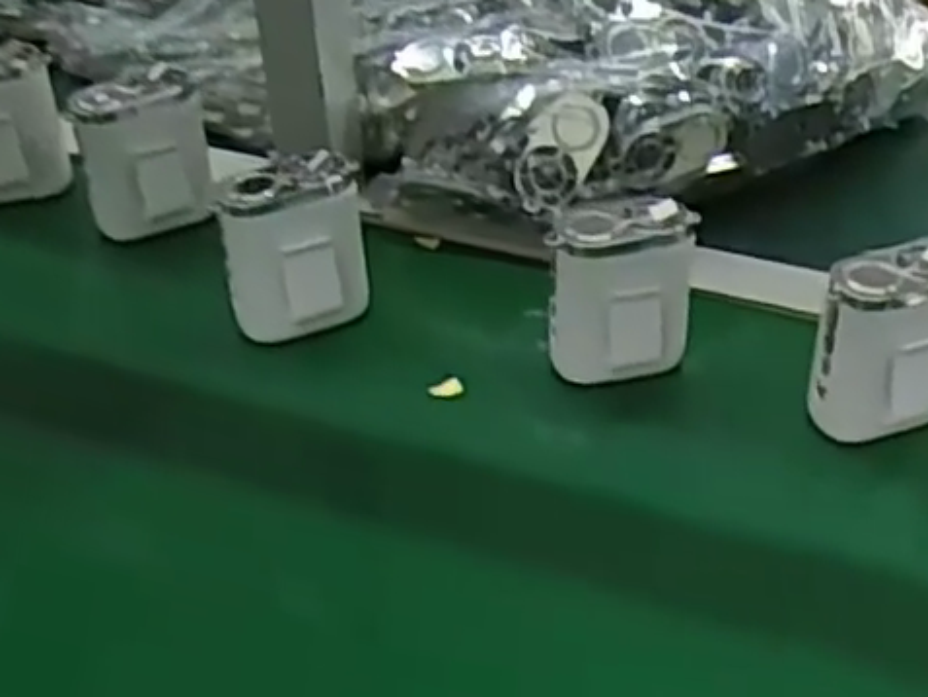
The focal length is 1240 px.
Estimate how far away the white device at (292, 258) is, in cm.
62.3
